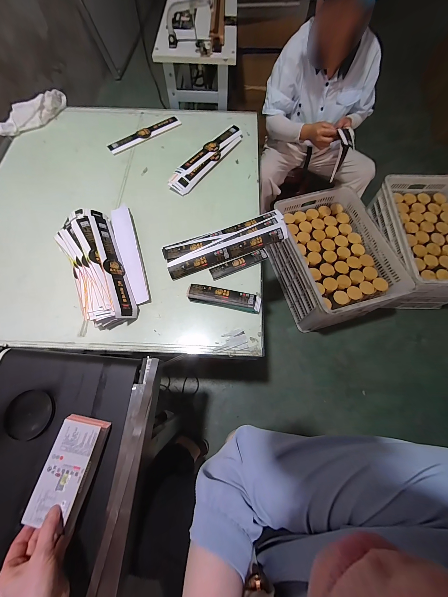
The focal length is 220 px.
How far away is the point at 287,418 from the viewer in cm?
100.7

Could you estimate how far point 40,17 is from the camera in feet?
4.177

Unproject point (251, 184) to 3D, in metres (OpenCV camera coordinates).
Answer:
(0.098, -0.400, 0.773)

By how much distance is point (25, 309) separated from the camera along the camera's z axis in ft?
2.054

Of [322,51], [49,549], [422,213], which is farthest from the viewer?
[422,213]

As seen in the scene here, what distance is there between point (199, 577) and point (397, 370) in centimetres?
130.4

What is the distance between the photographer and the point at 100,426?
0.423 meters

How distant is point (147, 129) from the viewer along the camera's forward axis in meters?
0.853

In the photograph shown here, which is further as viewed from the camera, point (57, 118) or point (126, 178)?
point (57, 118)

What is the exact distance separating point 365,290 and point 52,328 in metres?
1.186

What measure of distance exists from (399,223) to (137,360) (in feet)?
4.044

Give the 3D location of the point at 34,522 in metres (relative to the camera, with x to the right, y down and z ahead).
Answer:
(-0.309, 0.364, 0.360)

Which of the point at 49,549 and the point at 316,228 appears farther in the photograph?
the point at 316,228

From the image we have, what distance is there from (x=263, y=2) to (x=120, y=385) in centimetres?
187.9

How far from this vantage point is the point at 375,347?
1184 millimetres

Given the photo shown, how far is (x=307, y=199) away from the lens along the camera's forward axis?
1.087 meters

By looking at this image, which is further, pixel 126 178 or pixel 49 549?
pixel 126 178

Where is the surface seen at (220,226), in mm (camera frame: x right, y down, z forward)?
(-11, -227, 696)

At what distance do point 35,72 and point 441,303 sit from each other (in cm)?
253.5

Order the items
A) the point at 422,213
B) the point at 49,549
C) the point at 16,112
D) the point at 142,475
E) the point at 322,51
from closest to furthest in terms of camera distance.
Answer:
the point at 49,549, the point at 142,475, the point at 322,51, the point at 16,112, the point at 422,213

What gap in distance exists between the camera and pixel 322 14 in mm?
670

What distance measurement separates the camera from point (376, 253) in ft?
3.484

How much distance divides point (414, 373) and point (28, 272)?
1.672 meters
